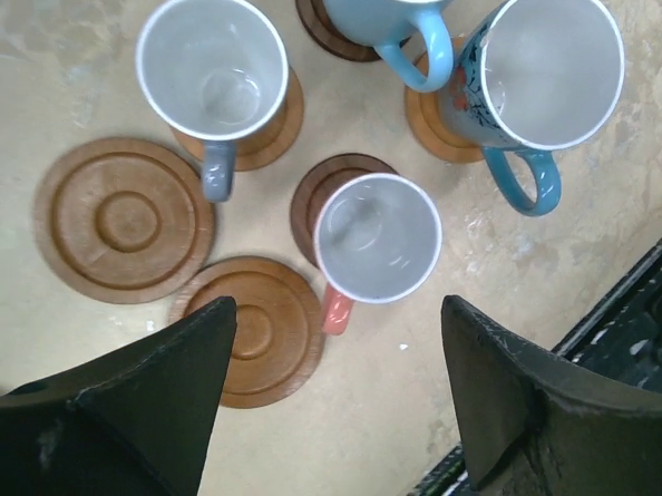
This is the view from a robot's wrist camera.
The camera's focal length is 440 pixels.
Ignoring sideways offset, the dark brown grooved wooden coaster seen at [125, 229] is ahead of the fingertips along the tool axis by eleven centimetres.
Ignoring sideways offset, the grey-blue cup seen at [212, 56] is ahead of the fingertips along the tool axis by seventeen centimetres.
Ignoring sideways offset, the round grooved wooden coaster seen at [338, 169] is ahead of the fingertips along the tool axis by sixteen centimetres.
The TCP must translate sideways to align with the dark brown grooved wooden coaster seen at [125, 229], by fifteen centimetres left.
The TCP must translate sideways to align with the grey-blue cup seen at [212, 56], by eight centimetres left.
